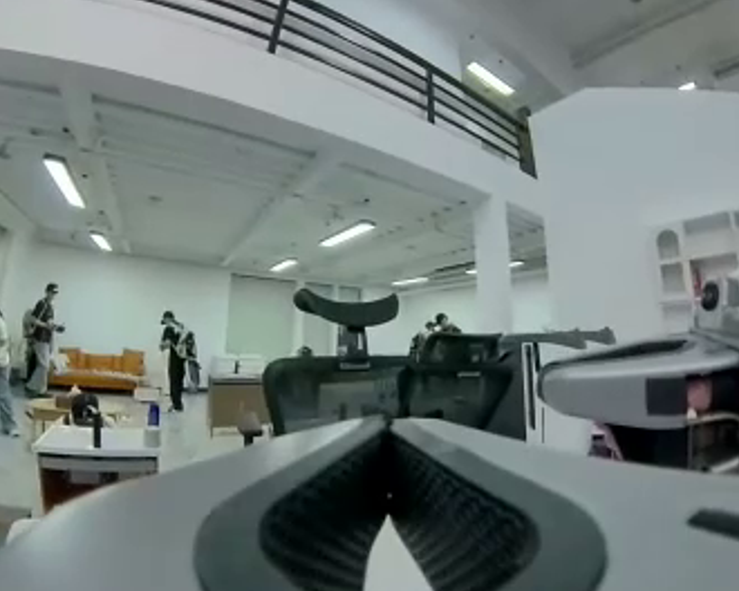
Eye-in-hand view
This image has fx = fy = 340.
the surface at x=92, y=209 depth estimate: 140.6 in
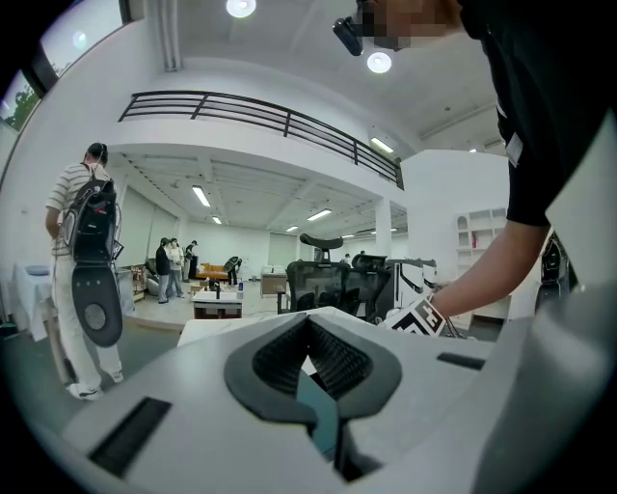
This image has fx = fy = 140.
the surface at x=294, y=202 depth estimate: 143.6 in
